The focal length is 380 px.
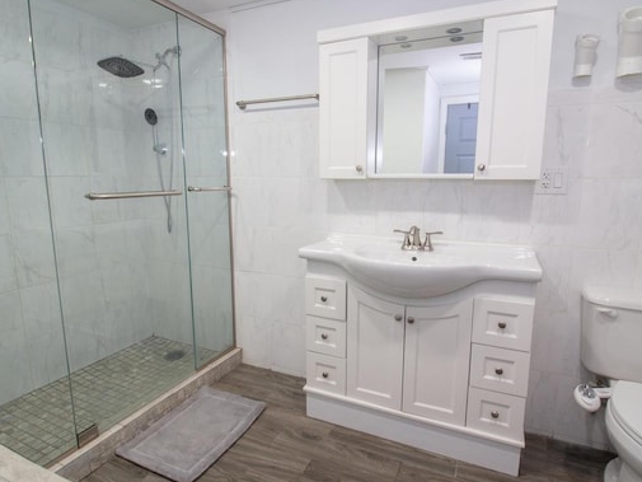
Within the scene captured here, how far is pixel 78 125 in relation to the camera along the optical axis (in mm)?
2144

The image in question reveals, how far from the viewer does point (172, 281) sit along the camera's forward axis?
7.97 ft

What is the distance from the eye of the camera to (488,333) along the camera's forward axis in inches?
60.2

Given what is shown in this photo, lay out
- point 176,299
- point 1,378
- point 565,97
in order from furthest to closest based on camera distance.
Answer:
point 176,299 → point 1,378 → point 565,97

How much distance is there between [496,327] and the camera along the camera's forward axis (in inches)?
59.7

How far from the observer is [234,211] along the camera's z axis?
2.44 metres

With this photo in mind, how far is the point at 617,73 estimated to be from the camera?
1.50 m

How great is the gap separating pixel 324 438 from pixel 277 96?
6.04 ft

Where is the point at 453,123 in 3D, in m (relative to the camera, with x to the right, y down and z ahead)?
(0.60, -0.53, 1.73)

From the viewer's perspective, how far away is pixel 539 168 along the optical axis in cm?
155

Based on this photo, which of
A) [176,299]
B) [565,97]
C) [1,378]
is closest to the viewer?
[565,97]

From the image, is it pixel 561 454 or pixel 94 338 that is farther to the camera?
pixel 94 338

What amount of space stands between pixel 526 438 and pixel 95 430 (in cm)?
200

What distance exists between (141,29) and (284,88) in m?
0.82

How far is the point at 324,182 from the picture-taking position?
2133 mm

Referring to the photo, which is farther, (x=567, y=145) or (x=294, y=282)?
(x=294, y=282)

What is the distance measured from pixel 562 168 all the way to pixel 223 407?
204 centimetres

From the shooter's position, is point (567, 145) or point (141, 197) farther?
point (141, 197)

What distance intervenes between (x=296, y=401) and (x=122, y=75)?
6.86ft

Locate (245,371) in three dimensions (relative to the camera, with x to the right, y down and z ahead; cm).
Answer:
(-49, 85, 247)

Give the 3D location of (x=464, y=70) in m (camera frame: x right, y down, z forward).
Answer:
(0.64, -0.76, 1.70)

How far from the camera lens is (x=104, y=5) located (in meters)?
1.95

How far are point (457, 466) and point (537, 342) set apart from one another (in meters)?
0.67
